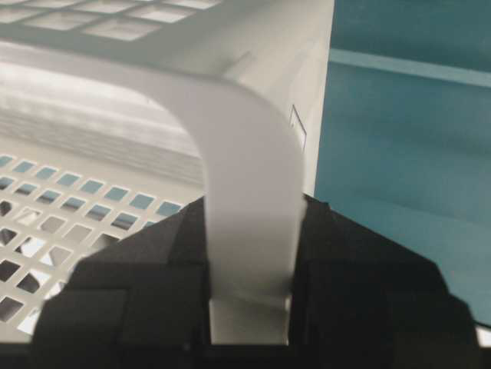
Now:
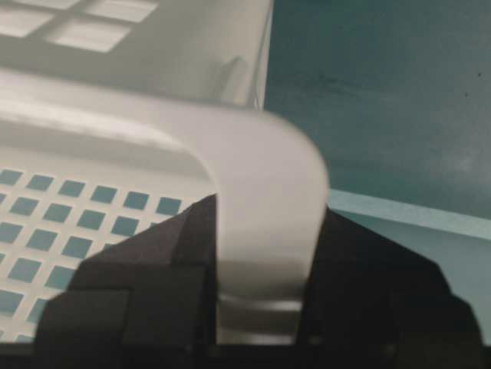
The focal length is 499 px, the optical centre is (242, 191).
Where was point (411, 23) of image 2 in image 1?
out of view
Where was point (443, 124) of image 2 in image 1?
out of view
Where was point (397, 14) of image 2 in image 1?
out of view
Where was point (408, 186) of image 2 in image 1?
[477, 59]
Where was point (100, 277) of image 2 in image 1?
on the gripper
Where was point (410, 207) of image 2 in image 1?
[478, 74]
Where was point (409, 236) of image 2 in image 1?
[479, 94]
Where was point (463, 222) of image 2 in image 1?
out of view
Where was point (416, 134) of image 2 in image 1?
[481, 25]
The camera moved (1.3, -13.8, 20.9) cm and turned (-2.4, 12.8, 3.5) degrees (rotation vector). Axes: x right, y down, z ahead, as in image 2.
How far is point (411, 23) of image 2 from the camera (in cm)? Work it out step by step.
Same point in image 1: out of view, so can't triangulate
Depth by eye: about 20.2 cm
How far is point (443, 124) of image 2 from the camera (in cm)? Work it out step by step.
Same point in image 1: out of view, so can't triangulate
Depth by eye: about 22.3 cm
